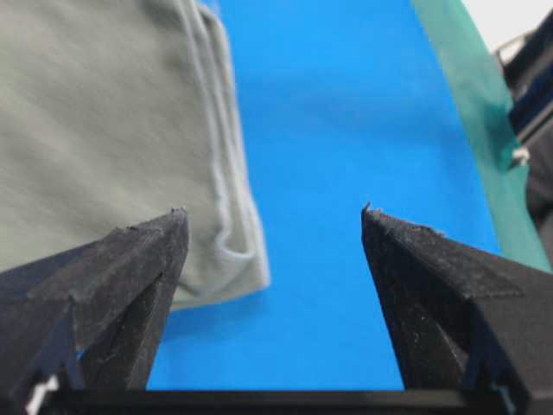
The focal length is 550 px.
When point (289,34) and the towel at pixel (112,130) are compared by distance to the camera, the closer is the towel at pixel (112,130).
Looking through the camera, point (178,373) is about 31.9 centimetres away.
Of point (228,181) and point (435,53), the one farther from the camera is point (435,53).
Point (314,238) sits 36.4 centimetres from the camera.
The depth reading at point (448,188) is 39.4 centimetres.
